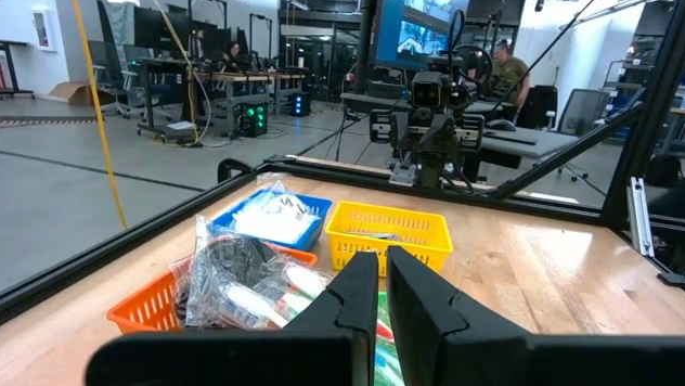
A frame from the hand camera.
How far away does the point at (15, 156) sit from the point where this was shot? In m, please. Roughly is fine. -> 3.5
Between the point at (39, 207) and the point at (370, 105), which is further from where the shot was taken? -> point at (39, 207)
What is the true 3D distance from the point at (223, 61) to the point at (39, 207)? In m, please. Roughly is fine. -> 2.9
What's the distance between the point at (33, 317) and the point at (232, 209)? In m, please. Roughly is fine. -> 0.2
